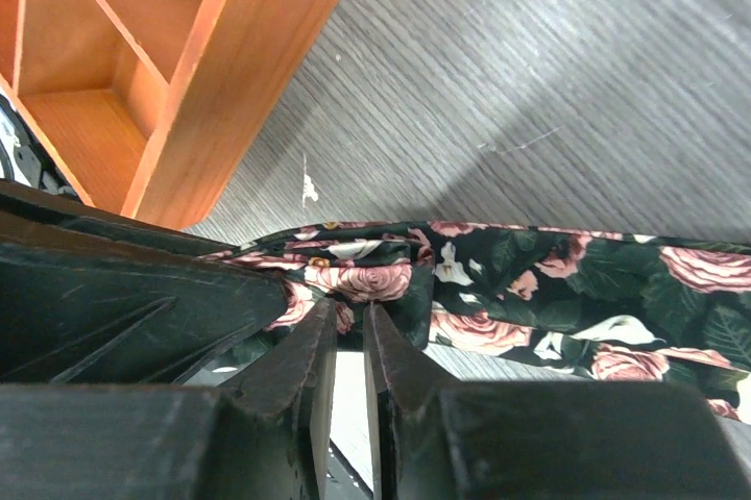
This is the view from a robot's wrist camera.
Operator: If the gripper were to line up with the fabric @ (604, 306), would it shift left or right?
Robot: Right
